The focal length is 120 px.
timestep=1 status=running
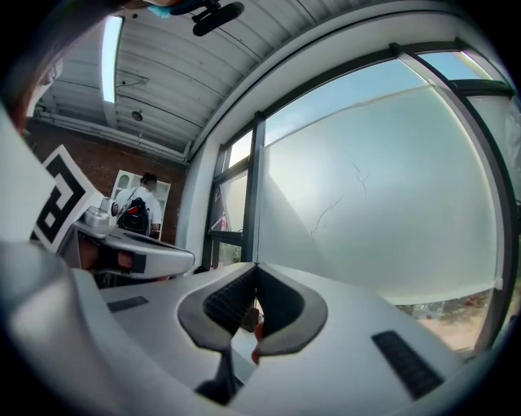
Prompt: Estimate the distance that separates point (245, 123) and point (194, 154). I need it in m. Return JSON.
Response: {"answer_m": 1.36}

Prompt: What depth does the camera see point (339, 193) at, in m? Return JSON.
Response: {"answer_m": 0.62}

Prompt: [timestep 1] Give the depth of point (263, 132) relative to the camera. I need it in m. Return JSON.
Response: {"answer_m": 1.26}

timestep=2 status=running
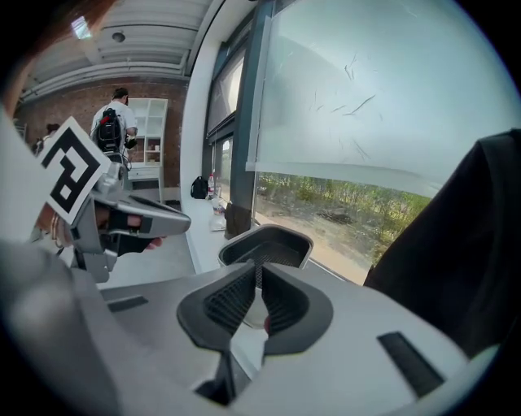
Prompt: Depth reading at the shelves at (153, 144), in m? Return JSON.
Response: {"answer_m": 1.45}

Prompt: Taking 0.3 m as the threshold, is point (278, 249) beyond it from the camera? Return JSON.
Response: {"answer": true}

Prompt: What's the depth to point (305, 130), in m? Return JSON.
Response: {"answer_m": 0.40}

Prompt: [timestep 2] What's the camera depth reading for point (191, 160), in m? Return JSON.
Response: {"answer_m": 1.21}

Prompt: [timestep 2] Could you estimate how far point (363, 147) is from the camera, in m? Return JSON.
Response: {"answer_m": 0.26}

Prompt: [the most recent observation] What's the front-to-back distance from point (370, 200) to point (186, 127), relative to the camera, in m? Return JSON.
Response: {"answer_m": 0.79}

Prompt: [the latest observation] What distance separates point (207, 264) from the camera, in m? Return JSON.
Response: {"answer_m": 0.43}

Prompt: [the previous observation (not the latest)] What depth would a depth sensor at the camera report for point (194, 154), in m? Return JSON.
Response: {"answer_m": 2.22}

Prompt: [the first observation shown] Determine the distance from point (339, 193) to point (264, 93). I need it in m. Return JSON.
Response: {"answer_m": 1.26}

